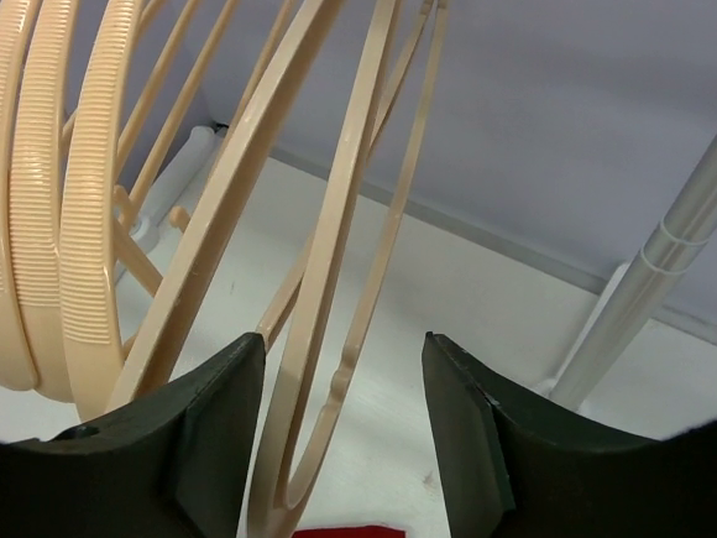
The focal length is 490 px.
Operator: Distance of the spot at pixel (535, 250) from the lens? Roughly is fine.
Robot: 22 inches
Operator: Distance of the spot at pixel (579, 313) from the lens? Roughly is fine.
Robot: 20 inches
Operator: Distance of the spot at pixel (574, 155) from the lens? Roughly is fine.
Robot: 18 inches
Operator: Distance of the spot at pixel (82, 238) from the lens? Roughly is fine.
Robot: 6 inches
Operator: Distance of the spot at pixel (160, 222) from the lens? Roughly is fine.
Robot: 24 inches
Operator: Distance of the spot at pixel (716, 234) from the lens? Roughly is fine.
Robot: 17 inches
